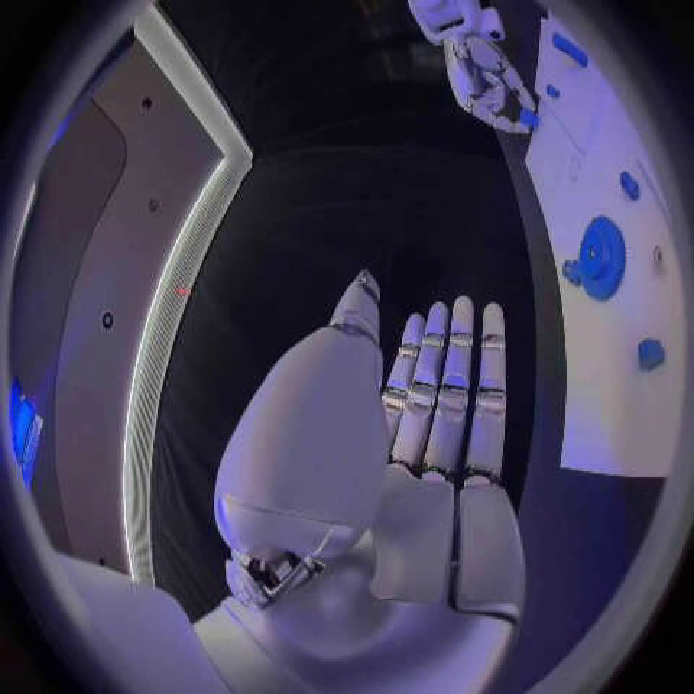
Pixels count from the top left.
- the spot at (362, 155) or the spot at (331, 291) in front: the spot at (331, 291)
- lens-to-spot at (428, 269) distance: 666 millimetres
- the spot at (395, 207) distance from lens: 776 millimetres
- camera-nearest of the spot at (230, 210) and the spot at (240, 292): the spot at (240, 292)
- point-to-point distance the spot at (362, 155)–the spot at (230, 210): 921 millimetres
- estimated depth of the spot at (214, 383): 771 millimetres
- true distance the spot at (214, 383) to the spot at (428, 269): 976 millimetres
